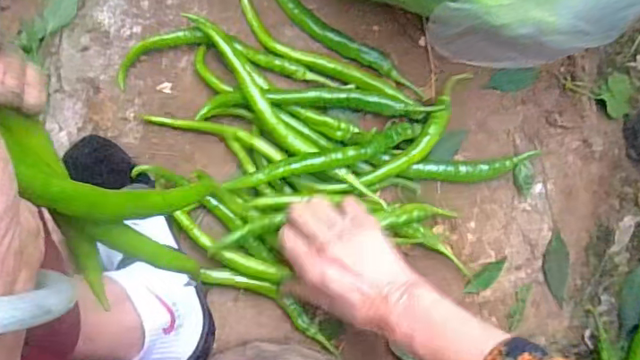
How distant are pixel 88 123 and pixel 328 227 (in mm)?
281

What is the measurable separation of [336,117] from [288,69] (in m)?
0.075

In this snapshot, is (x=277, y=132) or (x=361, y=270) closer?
(x=361, y=270)

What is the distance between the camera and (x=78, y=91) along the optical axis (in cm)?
54.0

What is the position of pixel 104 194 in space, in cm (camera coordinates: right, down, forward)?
(-10.4, 0.7, 24.4)

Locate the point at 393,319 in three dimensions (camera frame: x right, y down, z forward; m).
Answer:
(0.059, 0.112, 0.422)

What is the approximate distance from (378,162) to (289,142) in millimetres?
103

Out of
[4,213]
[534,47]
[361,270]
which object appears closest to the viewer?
[4,213]

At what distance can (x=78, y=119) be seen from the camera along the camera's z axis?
53.8 centimetres

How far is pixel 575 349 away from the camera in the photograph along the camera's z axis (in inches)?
26.35

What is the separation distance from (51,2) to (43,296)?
492 mm

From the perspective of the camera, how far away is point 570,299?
637mm

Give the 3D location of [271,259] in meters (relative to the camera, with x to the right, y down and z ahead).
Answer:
(-0.051, 0.083, 0.545)

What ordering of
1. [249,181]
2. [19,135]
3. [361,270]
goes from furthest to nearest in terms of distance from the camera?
[249,181], [361,270], [19,135]

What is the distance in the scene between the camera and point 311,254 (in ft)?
1.500

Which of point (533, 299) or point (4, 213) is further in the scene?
point (533, 299)

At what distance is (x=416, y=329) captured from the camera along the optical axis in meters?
0.406

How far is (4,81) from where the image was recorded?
20.3cm

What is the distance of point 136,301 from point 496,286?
390 millimetres

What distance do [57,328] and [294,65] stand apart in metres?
0.339

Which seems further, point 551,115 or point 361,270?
point 551,115

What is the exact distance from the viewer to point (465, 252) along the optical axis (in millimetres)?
580

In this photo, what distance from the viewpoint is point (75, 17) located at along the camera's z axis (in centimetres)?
55.5
